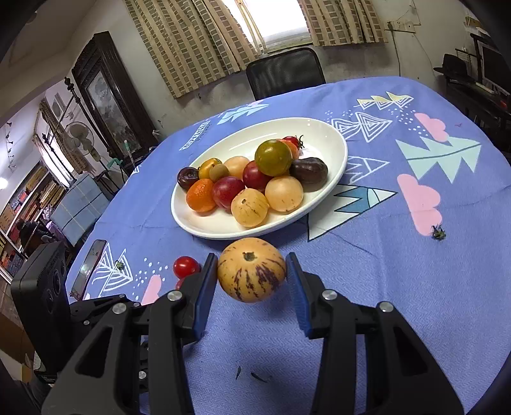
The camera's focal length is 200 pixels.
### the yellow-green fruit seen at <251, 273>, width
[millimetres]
41

